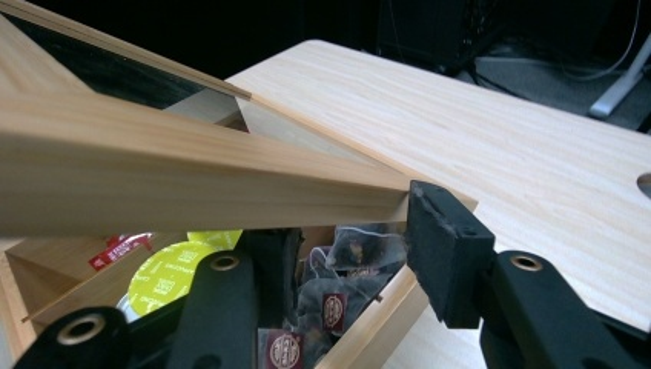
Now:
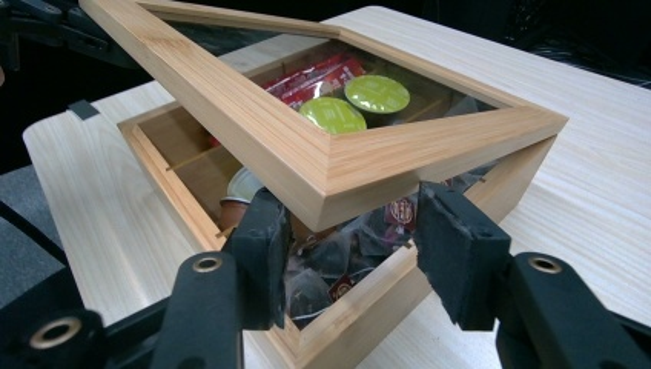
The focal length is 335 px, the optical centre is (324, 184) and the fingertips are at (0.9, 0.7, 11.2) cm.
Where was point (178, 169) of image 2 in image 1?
[39, 316]
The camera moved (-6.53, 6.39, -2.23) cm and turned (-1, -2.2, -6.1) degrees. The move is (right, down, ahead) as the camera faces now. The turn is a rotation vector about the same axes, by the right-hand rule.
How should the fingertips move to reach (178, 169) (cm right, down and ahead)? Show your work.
In image 1: (39, 316)
Lens distortion: small
Corrected for the turn = (39, 316) rotated by (1, 2.2, 6.1) degrees = (51, 276)
Shift in x = 51 - 178 = -127 px
Pixels from centre = 51 - 324 = -273 px
Depth = (focal length * move right - pixels from centre * move ahead) / shift = (335 * (-6.53) - (-273) * (-2.23)) / (-127) = (-2187.55 - 608.79) / (-127) = -2796.34 / (-127) = 22.0 cm
Right of the camera = (x - centre x) * depth / focal length = (178 - 324) * 22.0 / 335 = -9.6 cm
Down from the camera = (y - centre y) * depth / focal length = (169 - 184) * 22.0 / 335 = -1.0 cm
From the fingertips = (right, down, depth) - fingertips = (-9.6, -1.0, 22.0) - (0.9, 0.7, 11.2) = (-10.5, -1.7, 10.8) cm
If I closed now, would that point be between the fingertips? no
